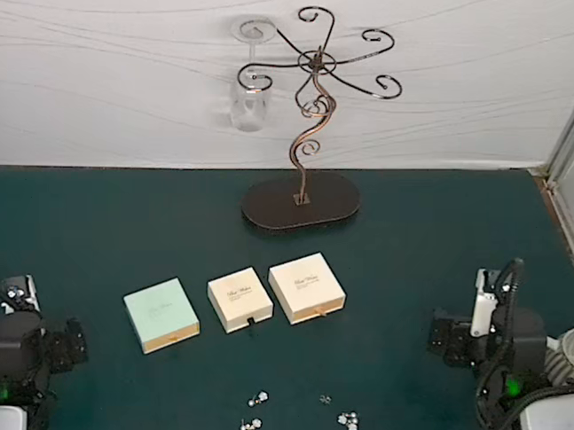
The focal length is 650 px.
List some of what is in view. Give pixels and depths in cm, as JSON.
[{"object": "mint green jewelry box", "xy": [161, 315], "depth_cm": 99.8}, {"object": "bronze swirl jewelry stand", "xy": [319, 87], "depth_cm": 98.8}]
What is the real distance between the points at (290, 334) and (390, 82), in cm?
41.0
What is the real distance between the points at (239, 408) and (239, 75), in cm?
47.0
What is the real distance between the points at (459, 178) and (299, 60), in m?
0.47
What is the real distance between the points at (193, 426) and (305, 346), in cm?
20.9
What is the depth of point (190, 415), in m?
0.93
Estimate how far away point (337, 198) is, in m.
1.18
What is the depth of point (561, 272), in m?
1.12
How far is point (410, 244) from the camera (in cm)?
114.7
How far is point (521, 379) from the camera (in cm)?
76.2
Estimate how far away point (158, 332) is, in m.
0.97
